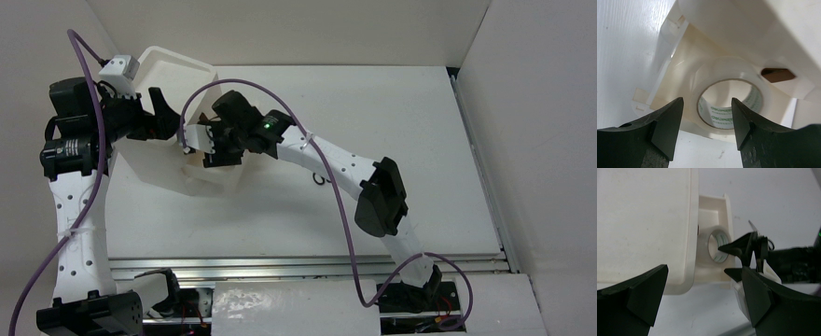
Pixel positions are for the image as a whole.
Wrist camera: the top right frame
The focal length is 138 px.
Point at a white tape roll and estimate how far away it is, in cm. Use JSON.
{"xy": [728, 102], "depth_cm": 36.9}
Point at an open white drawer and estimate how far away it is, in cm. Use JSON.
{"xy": [676, 71], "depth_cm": 30.0}
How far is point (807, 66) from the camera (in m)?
0.122
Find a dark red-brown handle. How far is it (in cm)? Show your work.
Position in the image: (777, 74)
Opposite edges: (762, 75), (795, 75)
Apparent size = 795 - 762 = 33 px
Actual size: about 3.6 cm
Distance = focal length * actual size / apparent size = 138 * 3.6 / 33 = 15.1 cm
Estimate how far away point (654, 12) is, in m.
0.269
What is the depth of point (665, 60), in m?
0.157
